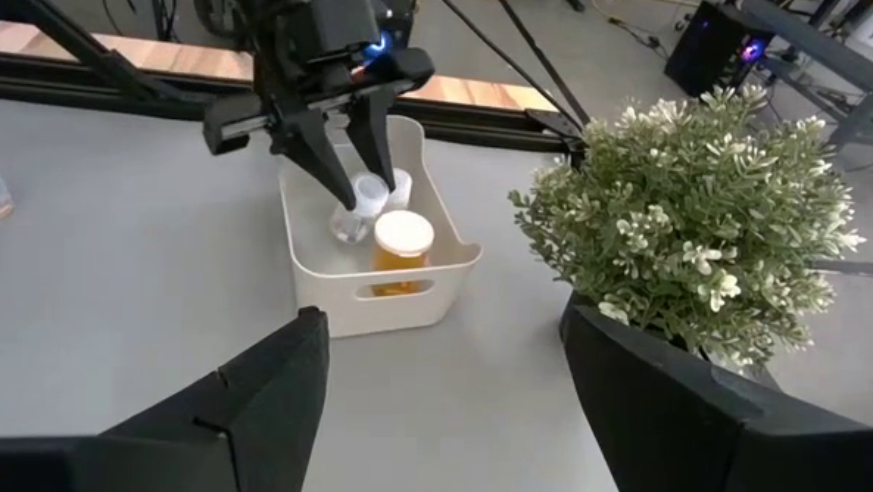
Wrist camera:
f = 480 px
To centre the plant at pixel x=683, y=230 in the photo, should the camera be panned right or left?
right

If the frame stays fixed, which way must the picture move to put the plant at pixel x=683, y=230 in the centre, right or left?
left

